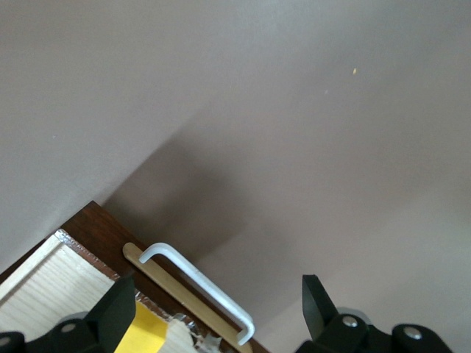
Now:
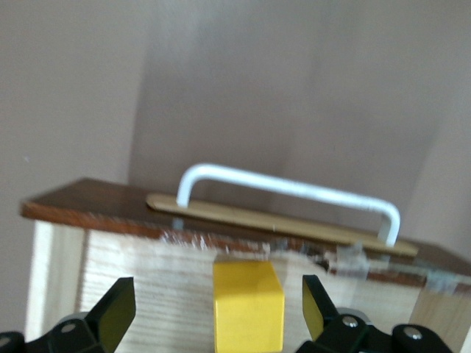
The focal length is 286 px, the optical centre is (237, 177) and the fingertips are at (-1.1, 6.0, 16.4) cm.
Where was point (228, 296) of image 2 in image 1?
[134, 326]
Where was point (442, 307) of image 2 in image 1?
out of view
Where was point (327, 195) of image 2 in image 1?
[223, 302]
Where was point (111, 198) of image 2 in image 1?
[103, 236]
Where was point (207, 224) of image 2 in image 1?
[148, 284]
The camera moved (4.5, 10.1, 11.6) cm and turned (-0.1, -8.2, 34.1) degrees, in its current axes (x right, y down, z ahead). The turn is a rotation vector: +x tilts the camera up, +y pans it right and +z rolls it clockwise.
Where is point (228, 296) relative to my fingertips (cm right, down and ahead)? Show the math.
Same point in image 1: (134, 326)
Lens distortion: too large to triangulate
Depth ≈ 19.6 cm
Right of the camera = (x - centre x) · depth / focal length = (228 - 237) · 19.6 / 286 = -0.6 cm
Down from the camera = (y - centre y) · depth / focal length = (296 - 177) · 19.6 / 286 = 8.2 cm
Offset = (right, down, depth) - fingertips = (-0.6, 8.2, 19.6) - (-1.1, 6.0, 16.4) = (0.5, 2.2, 3.2) cm
Between the fingers? no
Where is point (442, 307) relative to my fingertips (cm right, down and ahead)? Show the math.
Same point in image 1: out of view, so can't triangulate
Depth ≈ 24.1 cm
Right of the camera ≈ 17.5 cm
Down from the camera ≈ 11.1 cm
Offset = (right, down, depth) - fingertips = (17.5, 11.1, 24.1) - (-1.1, 6.0, 16.4) = (18.6, 5.1, 7.7) cm
Between the fingers? no
